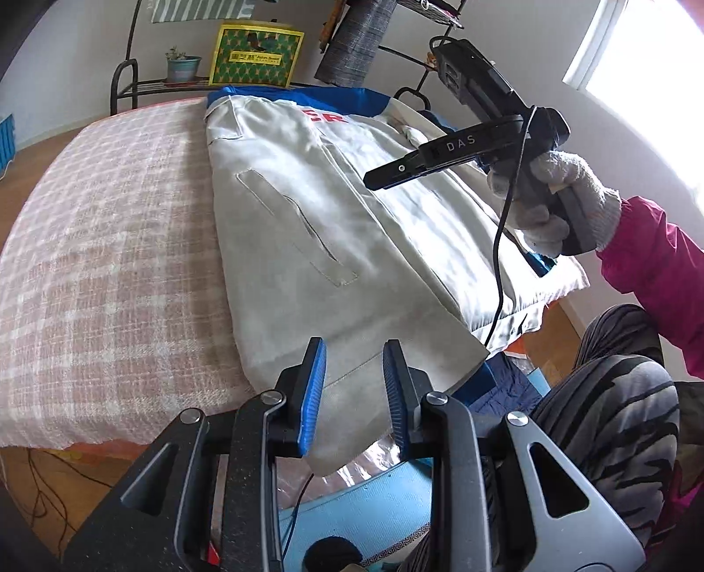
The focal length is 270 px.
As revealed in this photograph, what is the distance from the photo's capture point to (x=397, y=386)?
8.7 cm

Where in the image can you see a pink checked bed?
[106,247]

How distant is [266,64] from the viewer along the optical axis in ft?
2.552

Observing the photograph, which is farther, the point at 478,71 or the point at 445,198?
the point at 445,198

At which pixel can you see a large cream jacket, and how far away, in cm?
(335, 247), 22.0 cm

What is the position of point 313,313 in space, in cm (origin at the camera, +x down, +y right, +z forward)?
(2.4, -2.6, 18.4)

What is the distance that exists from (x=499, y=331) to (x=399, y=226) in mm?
194

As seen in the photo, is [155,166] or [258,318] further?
[155,166]

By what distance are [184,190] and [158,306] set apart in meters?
0.161

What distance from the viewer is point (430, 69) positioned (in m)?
1.088

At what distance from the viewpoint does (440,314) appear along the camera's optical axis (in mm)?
199

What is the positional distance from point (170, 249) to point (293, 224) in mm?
124

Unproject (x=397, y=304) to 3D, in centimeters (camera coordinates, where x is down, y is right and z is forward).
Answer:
(1.9, 3.4, 20.0)

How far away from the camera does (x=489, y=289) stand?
310 millimetres

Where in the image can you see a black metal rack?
(132, 84)

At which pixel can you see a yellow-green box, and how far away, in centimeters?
(255, 55), 72.9 centimeters

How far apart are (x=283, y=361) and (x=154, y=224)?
0.210 meters

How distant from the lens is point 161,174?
0.278m

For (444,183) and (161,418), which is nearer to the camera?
(161,418)

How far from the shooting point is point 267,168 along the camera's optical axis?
28.0cm

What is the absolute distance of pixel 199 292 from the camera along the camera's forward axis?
0.198 metres
